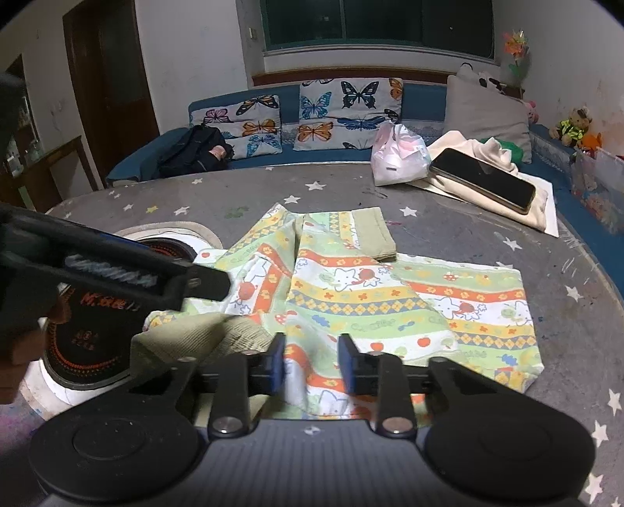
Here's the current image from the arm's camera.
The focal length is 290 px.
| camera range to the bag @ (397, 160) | 14.9 inches |
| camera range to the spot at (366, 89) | 55.3 inches |
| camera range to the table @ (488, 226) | 12.4 inches |
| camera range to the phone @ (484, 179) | 14.1 inches |
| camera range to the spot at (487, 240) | 11.6 inches |
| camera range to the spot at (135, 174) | 46.8 inches |
